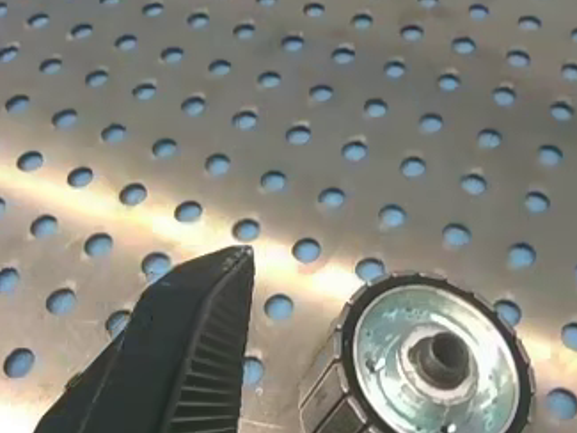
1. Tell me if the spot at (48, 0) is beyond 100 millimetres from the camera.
Yes.
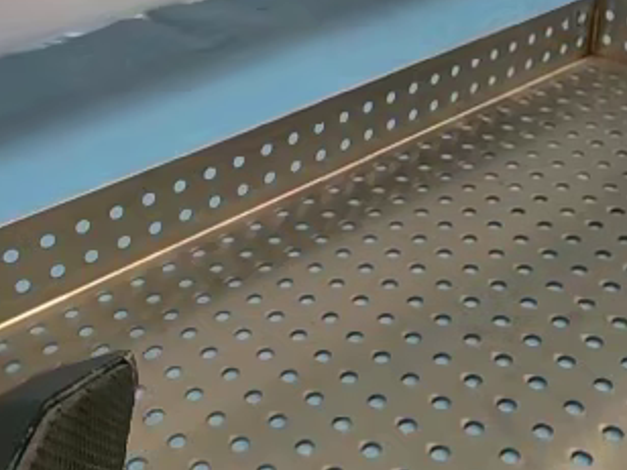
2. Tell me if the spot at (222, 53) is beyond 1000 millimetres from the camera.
No.
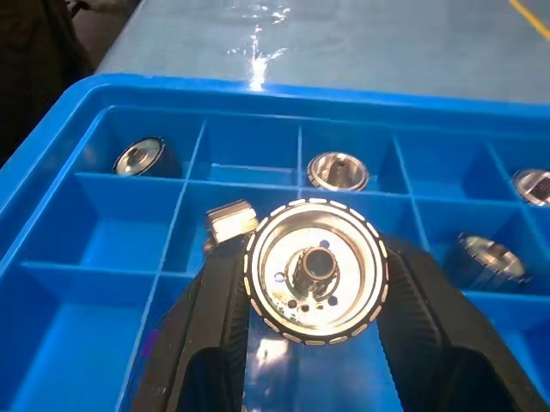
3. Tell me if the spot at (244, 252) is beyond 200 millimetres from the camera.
No.
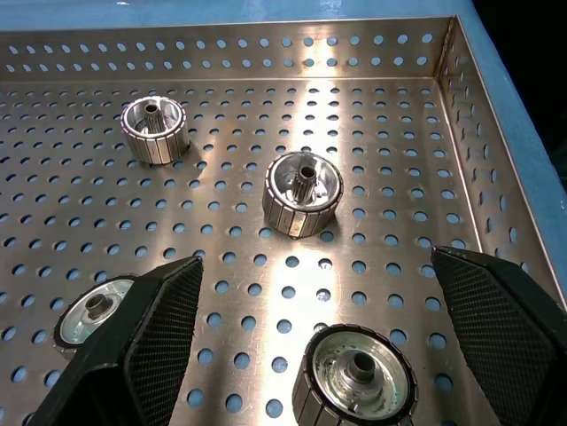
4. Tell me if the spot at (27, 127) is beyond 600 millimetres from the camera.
No.
